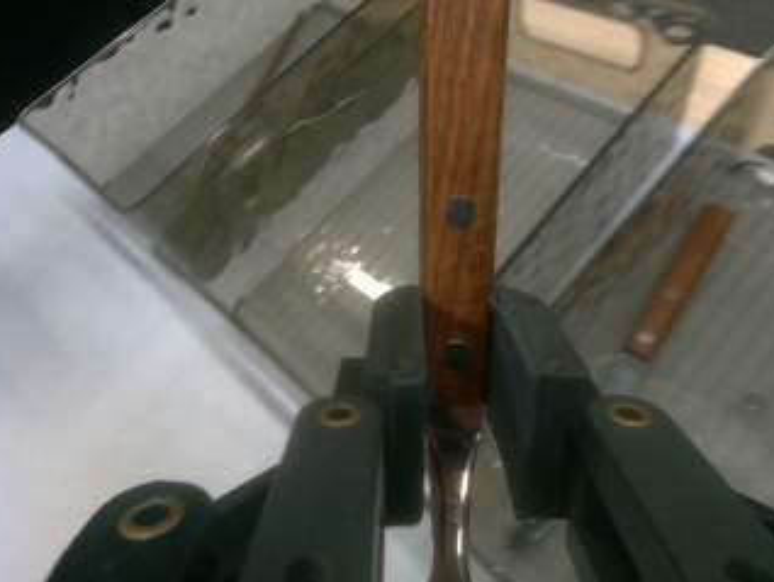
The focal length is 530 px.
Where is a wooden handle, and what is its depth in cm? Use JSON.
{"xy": [458, 183], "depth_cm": 8.2}
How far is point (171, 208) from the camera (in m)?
0.290
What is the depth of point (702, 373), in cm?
24.7
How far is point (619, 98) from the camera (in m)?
0.330
